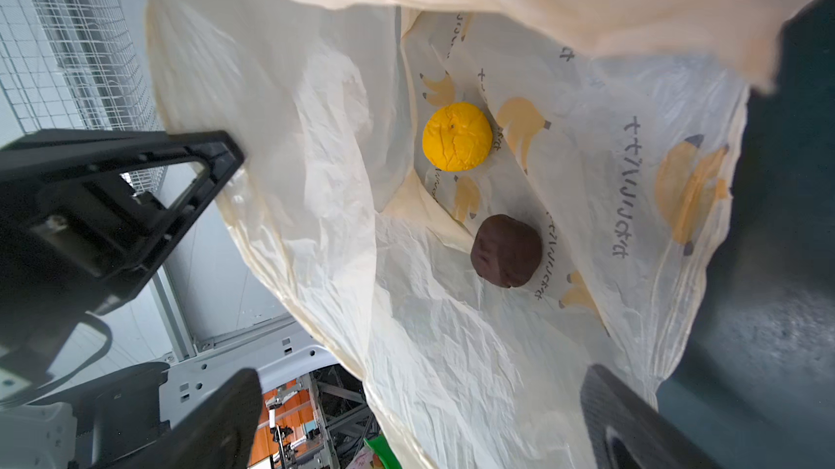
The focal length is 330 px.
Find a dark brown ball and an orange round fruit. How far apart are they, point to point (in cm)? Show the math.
Dark brown ball: pixel (506, 250), depth: about 28.6 cm
Orange round fruit: pixel (457, 137), depth: about 30.1 cm
Offset across the image: about 10.3 cm
Depth offset = 30.1 - 28.6 = 1.5 cm
Straight-line distance = sqrt(offset across the image^2 + depth offset^2) = sqrt(10.3^2 + 1.5^2) = 10.4 cm
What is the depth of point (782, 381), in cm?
16.9
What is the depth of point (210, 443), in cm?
7.7
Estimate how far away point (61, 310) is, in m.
0.129
